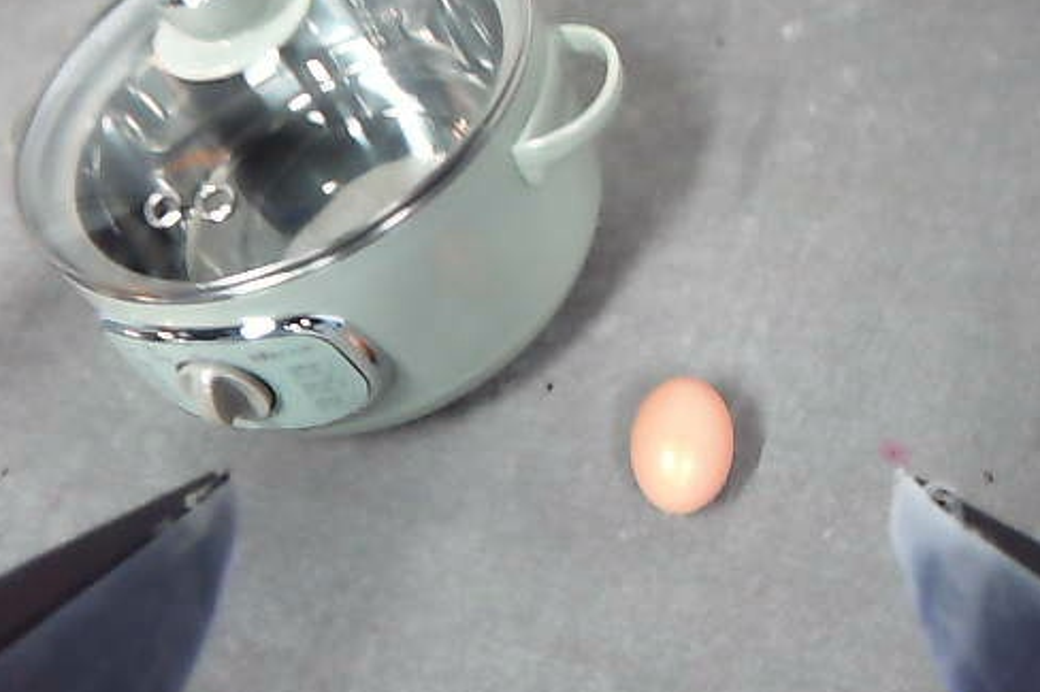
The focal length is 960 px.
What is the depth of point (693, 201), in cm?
49.4
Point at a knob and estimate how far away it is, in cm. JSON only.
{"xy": [226, 394], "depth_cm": 38.8}
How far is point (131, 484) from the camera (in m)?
0.483
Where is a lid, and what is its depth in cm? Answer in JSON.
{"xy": [303, 69], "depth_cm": 48.1}
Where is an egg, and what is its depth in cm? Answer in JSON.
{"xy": [683, 426], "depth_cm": 38.8}
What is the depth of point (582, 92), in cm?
40.6
